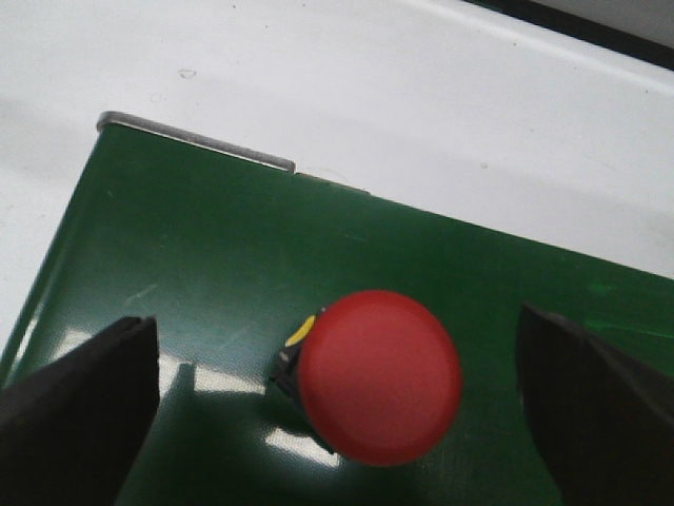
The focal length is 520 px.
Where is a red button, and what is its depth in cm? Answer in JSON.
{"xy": [380, 373], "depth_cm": 11.6}
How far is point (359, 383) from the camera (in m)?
0.12
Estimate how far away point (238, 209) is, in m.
0.20
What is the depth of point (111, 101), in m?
0.28
